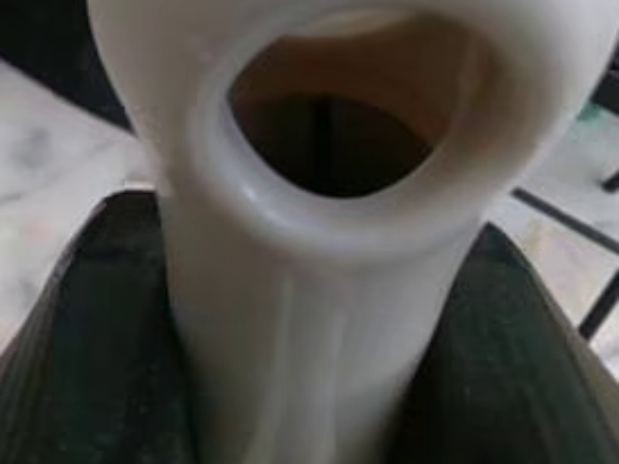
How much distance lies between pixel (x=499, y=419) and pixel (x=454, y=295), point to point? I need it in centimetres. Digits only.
1.3

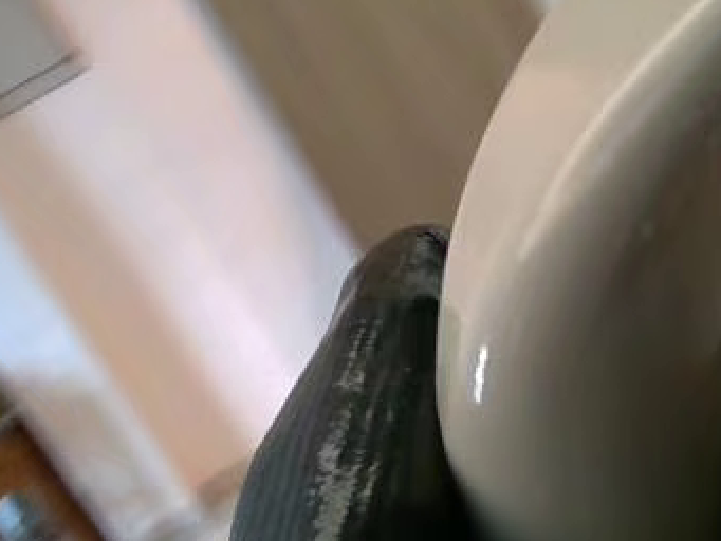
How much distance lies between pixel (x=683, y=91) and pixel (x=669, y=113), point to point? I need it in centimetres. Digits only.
0.3

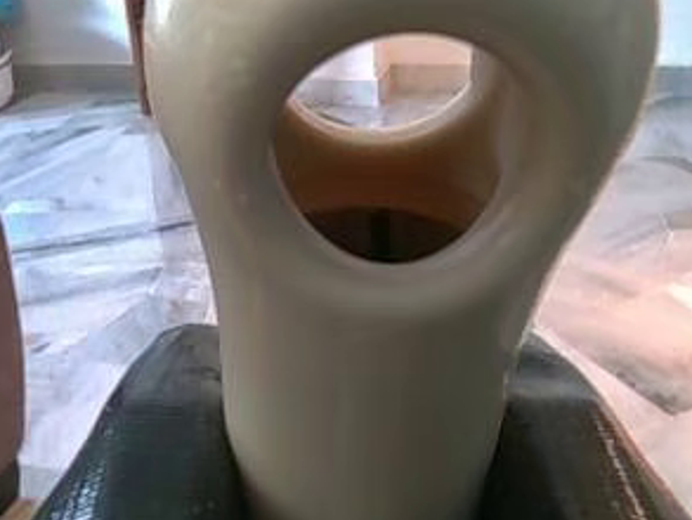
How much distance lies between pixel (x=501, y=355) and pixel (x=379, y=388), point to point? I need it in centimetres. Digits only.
1.0

